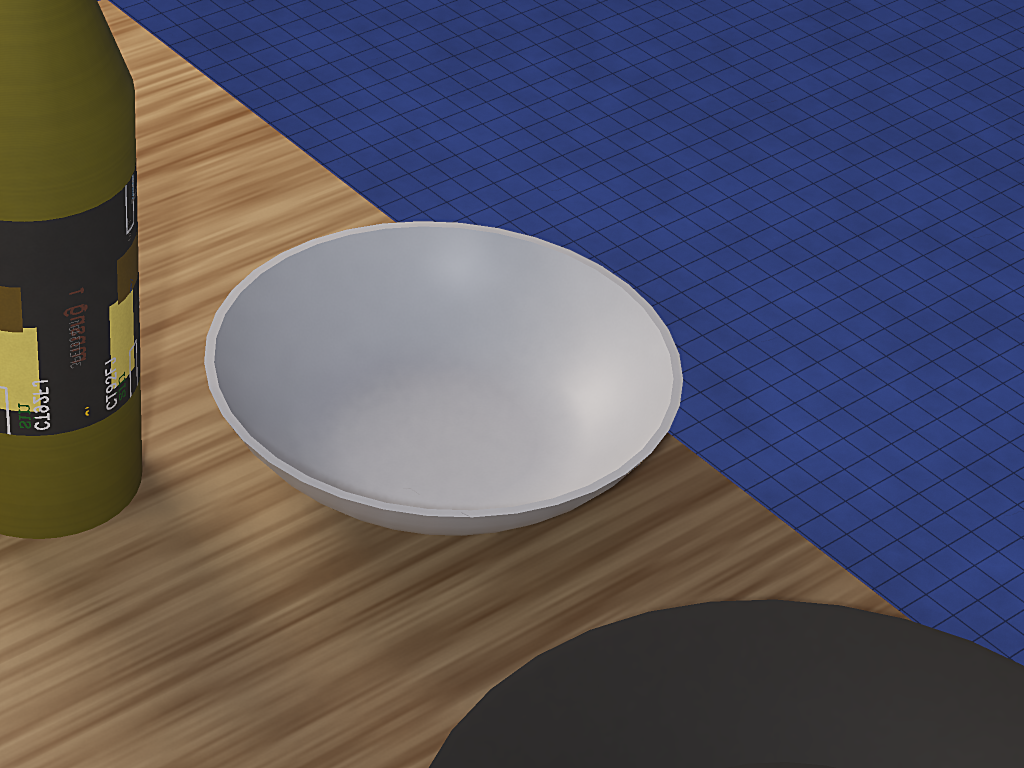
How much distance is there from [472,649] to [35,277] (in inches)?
6.44

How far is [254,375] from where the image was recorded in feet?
2.537

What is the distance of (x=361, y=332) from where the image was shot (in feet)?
2.652

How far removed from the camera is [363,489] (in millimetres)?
758

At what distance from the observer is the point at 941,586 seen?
6.381ft

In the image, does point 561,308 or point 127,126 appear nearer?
point 127,126

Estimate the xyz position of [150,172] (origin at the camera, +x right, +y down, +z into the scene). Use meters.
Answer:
(-0.131, -0.076, 0.892)

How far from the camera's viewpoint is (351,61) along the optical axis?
2.496 m

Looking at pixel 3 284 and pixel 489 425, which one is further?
pixel 489 425

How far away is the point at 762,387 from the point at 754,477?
12.2 centimetres

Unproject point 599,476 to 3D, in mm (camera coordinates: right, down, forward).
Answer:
(27, 28, 752)

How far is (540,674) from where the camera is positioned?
0.678 m

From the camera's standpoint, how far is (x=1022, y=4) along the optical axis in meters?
2.698

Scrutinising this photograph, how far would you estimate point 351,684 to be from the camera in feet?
2.291

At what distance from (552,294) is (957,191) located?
1.645 m

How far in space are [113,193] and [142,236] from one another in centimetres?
18.5

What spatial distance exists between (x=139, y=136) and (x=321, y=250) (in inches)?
5.44

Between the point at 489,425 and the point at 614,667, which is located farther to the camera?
the point at 489,425

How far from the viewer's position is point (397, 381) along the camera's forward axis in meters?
0.801

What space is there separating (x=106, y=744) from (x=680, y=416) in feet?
4.718

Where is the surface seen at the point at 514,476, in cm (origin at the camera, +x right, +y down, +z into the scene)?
(0.1, 2.9, 76.9)
